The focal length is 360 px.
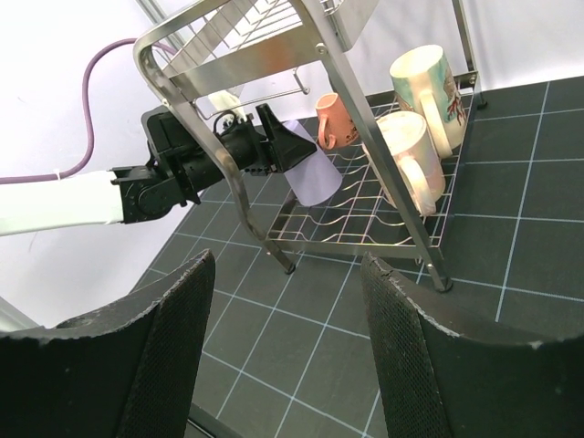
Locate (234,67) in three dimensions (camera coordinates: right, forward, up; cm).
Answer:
(-5.3, 31.8, 13.5)

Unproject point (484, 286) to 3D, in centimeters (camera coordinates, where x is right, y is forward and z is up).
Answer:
(23.9, 44.4, -8.4)

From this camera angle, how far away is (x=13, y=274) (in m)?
0.712

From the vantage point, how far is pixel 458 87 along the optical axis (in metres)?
0.626

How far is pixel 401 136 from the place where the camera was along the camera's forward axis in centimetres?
44.0

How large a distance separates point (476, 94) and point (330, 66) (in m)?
0.450

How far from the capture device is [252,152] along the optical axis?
1.642ft

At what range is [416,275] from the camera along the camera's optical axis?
0.501 meters

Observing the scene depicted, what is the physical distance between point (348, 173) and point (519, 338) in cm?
64.5

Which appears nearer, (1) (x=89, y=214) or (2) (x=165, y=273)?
(1) (x=89, y=214)

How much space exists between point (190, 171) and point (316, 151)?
0.643ft

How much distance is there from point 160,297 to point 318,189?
48.9 centimetres

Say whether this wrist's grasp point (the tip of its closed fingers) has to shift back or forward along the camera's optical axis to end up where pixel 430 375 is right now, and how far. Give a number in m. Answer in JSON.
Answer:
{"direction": "back", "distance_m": 0.072}

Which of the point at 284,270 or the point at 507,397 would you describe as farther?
the point at 284,270

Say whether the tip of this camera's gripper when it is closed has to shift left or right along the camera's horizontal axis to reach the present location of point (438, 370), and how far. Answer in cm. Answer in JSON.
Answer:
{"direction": "right", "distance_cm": 3.3}

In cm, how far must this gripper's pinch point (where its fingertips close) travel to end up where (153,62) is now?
28.8

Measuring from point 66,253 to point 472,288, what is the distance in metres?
0.799

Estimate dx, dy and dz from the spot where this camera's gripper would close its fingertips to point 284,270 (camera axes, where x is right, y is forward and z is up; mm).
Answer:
(-13, 482, -74)

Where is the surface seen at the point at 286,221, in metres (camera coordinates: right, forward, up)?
(-0.013, 0.648, -0.005)

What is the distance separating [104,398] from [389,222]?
1.793 feet

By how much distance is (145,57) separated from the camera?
1.096ft

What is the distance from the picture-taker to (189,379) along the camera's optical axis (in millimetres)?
116

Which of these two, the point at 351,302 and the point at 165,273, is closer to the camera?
the point at 351,302

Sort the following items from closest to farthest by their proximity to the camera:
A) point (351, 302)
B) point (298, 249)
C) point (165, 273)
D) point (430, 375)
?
1. point (430, 375)
2. point (351, 302)
3. point (298, 249)
4. point (165, 273)

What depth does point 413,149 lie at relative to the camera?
1.426 feet

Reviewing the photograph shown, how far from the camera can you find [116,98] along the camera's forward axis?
841 mm

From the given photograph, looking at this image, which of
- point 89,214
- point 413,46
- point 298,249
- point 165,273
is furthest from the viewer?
point 165,273
